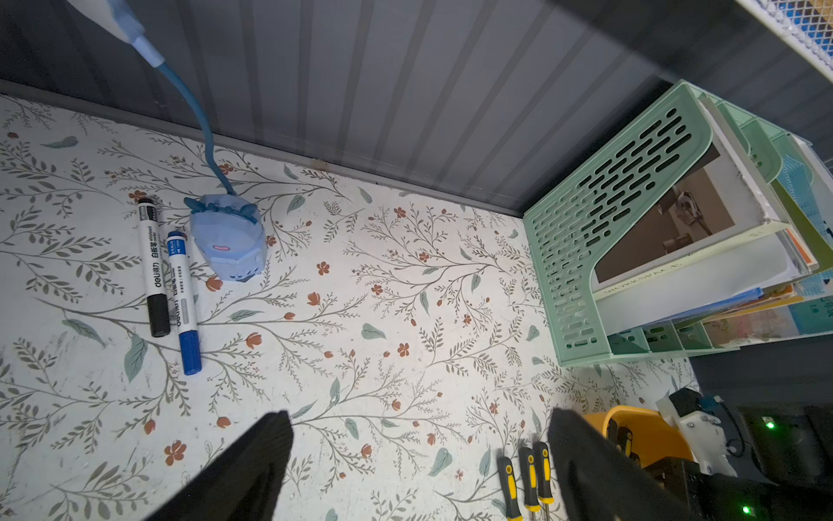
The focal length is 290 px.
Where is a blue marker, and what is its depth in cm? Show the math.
Location: (178, 257)
Endpoints: (174, 231), (194, 373)
Apparent size = sqrt((194 - 174)^2 + (373 - 231)^2) = 143 px
Actual size: about 14.0 cm
Depth = focal length * actual size / apparent size = 290 * 14.0 / 143 = 28.4 cm
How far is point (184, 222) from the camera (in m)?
0.329
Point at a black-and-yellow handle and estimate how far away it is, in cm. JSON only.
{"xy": [504, 463], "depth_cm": 34.9}
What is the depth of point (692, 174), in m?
0.308
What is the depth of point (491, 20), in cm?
29.4
